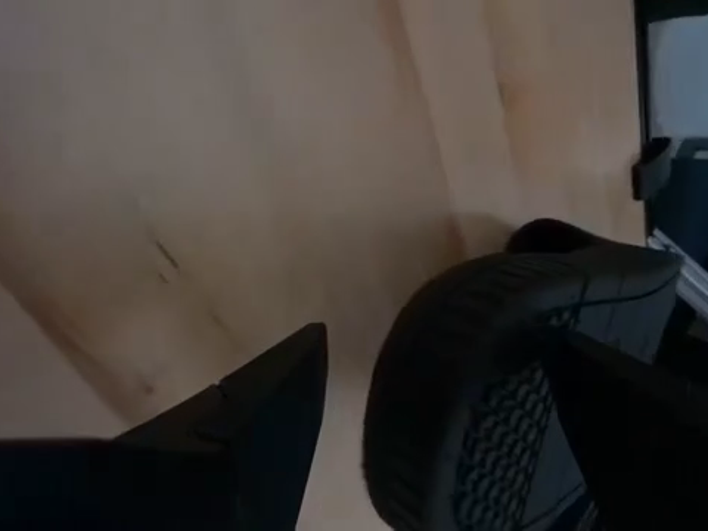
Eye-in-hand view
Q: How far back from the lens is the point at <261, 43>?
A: The depth is 14 cm.
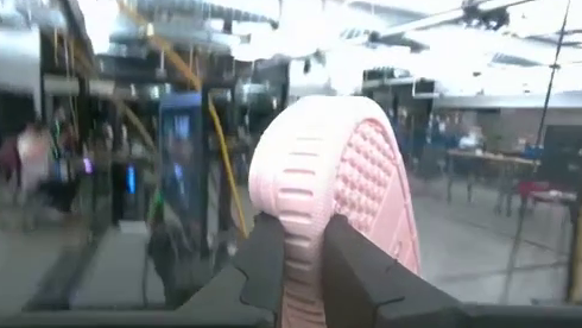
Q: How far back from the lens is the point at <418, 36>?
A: The depth is 504 cm.
